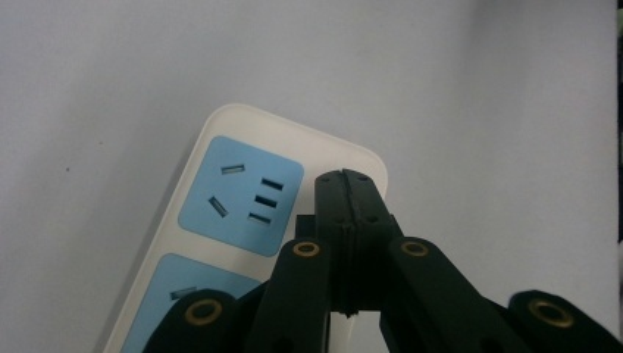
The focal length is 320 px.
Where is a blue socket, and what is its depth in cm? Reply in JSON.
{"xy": [243, 196], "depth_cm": 10.9}
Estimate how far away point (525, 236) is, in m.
0.15
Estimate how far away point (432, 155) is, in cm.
15.8
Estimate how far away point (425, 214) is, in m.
0.15
